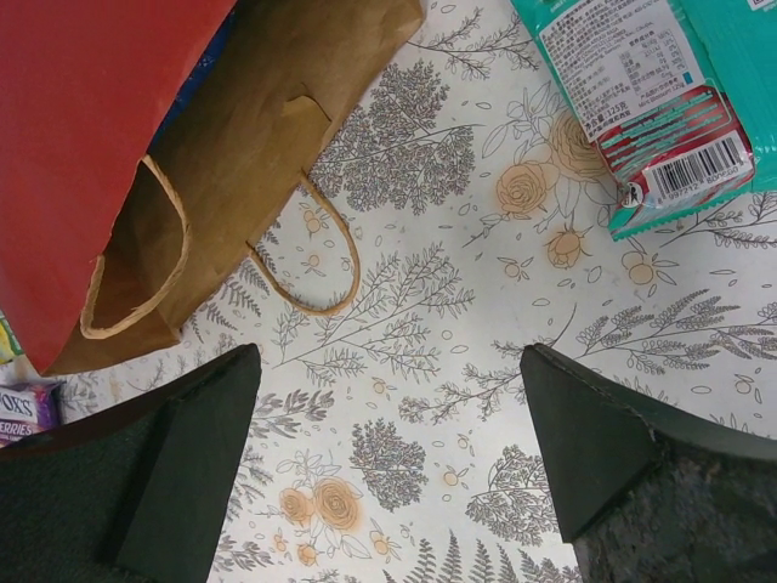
**Question:** Is the target, the paper bag at (103, 67), left or right of where the fingers are? Reply in plain English.
**Answer:** Relative to the end effector, the paper bag at (103, 67) falls on the left.

**Question:** If we only count the gripper's forward direction, how far is the paper bag at (103, 67) from the fingertips? Reply in plain English.
**Answer:** Counting only the direction the gripper points, the paper bag at (103, 67) is ahead of the jaw tips by 14.1 centimeters.

**Question:** How far is the teal packet beyond where the jaws currently end, along the gripper axis? Reply in plain English.
**Answer:** Ignoring sideways offset, the teal packet is ahead of the fingertips along the gripper's pointing direction by 11.3 centimeters.

**Question:** Operator check: the teal packet left or right of TCP? Reply in plain English.
**Answer:** Compared with the jaws, the teal packet is off to the right.

